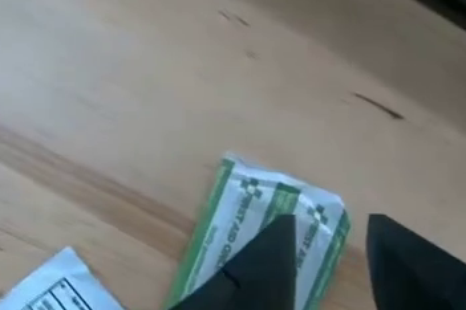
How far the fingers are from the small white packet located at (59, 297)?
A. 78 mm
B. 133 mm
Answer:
A
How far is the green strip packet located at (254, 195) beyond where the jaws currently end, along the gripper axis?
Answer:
10 mm
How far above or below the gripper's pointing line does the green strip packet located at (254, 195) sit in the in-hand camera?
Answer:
up: 5 mm
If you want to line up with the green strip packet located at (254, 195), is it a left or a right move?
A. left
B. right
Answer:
A
